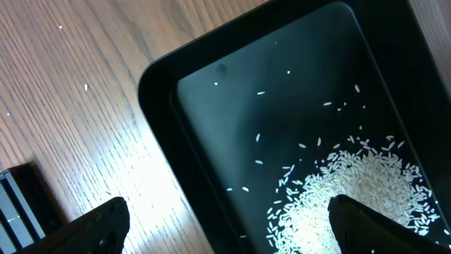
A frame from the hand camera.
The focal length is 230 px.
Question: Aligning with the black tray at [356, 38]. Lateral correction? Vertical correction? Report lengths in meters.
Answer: Right 0.103 m, then up 0.056 m

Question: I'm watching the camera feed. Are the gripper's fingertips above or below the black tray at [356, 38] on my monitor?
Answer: Below

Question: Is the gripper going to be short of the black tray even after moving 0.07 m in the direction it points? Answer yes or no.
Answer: Yes

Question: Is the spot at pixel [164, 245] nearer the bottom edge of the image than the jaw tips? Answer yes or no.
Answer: Yes

